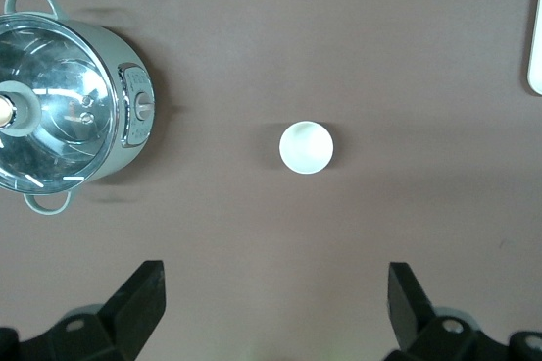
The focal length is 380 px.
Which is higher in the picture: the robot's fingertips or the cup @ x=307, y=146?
the cup @ x=307, y=146
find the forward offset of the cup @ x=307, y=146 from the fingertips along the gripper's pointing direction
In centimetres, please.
38cm
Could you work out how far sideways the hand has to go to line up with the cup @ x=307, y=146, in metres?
right 0.02m
